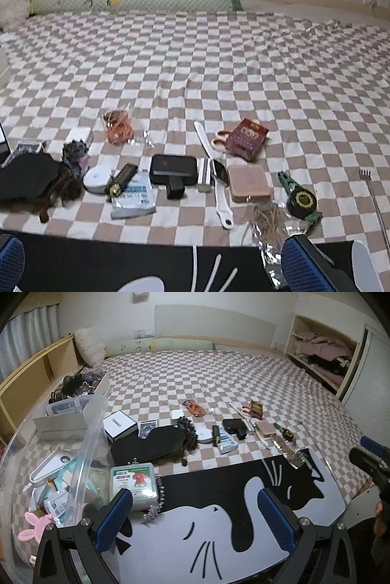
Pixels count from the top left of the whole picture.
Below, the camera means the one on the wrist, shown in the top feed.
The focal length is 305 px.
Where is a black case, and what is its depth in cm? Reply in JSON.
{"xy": [174, 168], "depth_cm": 47.6}
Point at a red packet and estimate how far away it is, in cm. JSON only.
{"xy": [246, 139], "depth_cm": 51.3}
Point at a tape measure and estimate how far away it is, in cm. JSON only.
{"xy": [302, 200], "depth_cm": 40.5}
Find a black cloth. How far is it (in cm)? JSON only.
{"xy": [10, 178], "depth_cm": 45.0}
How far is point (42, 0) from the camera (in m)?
1.124
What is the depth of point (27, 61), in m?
0.832
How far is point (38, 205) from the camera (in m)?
0.445
